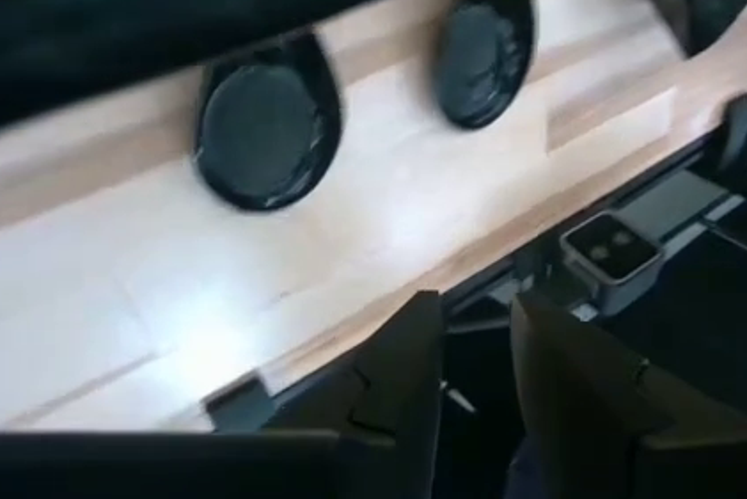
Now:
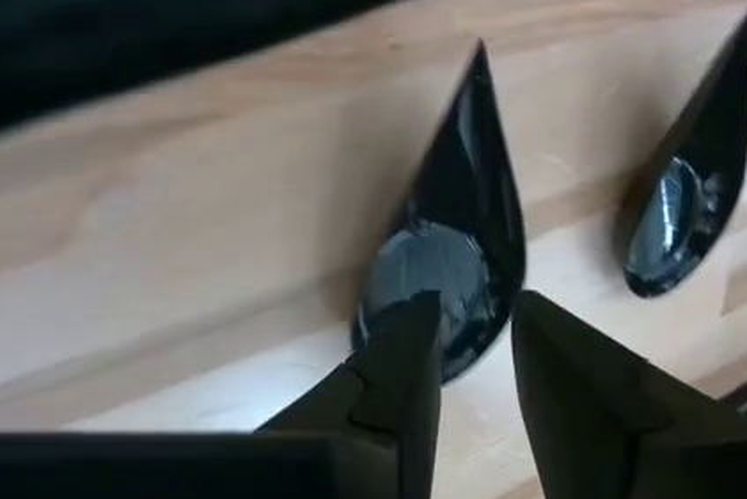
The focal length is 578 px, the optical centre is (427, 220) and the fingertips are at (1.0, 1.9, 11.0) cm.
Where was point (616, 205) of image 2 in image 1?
[427, 50]
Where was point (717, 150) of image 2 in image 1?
[504, 1]
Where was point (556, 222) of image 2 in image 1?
[371, 68]
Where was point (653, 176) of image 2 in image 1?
[452, 25]
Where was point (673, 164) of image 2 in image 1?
[466, 13]
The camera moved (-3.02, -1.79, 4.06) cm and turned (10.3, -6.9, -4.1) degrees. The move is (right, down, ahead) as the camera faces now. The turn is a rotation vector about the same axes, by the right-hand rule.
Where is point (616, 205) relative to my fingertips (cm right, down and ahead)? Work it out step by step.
In image 1: (427, 50)
Lens distortion: small
With the camera's turn undone = (427, 50) rotated by (-10.3, 6.9, 4.1) degrees = (504, 160)
Parallax in x = 504 - 616 = -112 px
Pixels from centre = 504 - 427 = 77 px
Depth = (focal length * move right - pixels from centre * move ahead) / parallax = (578 * (-3.02) - 77 * 4.06) / (-112) = (-1745.56 - 312.62) / (-112) = -2058.18 / (-112) = 18.4 cm
Right of the camera = (x - centre x) * depth / focal length = (616 - 427) * 18.4 / 578 = 6.0 cm
Down from the camera = (y - centre y) * depth / focal length = (205 - 220) * 18.4 / 578 = -0.5 cm
From the fingertips = (right, down, depth) - fingertips = (6.0, -0.5, 18.4) - (1.0, 1.9, 11.0) = (5.0, -2.4, 7.4) cm
Between the fingers? no
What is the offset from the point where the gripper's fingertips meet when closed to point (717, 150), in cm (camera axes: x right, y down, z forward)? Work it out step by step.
In image 1: (504, 1)
Lens distortion: small
With the camera's turn undone = (504, 1) rotated by (-10.3, 6.9, 4.1) degrees = (582, 118)
Parallax in x = 582 - 717 = -135 px
Pixels from centre = 582 - 427 = 155 px
Depth = (focal length * move right - pixels from centre * move ahead) / parallax = (578 * (-3.02) - 155 * 4.06) / (-135) = (-1745.56 - 629.3) / (-135) = -2374.86 / (-135) = 17.6 cm
Right of the camera = (x - centre x) * depth / focal length = (717 - 427) * 17.6 / 578 = 8.8 cm
Down from the camera = (y - centre y) * depth / focal length = (150 - 220) * 17.6 / 578 = -2.1 cm
From the fingertips = (right, down, depth) - fingertips = (8.8, -2.1, 17.6) - (1.0, 1.9, 11.0) = (7.8, -4.0, 6.6) cm
Between the fingers? no
